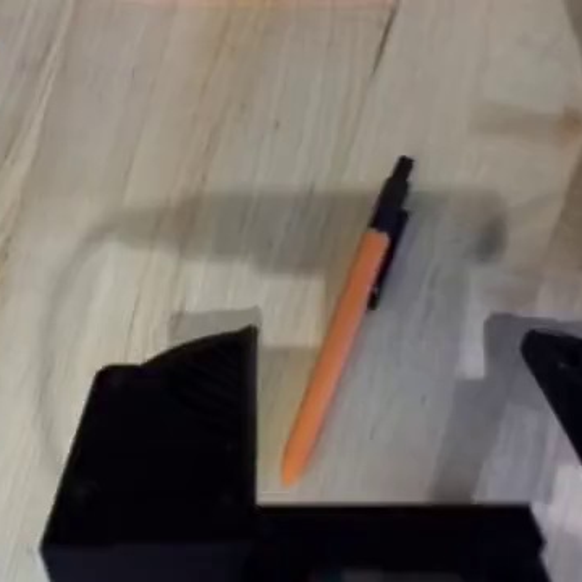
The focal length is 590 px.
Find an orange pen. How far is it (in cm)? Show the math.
Pixel: (358, 299)
Endpoints: (290, 483), (410, 160)
Size in the image = sqrt((410 - 290)**2 + (483 - 160)**2) = 345 px
Physical size ~ 14.6 cm
Depth = focal length * physical size / size in the image = 590 * 14.6 / 345 = 25.0 cm
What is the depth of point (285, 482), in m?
0.254
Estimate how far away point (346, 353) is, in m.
0.250
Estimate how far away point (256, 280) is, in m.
0.257
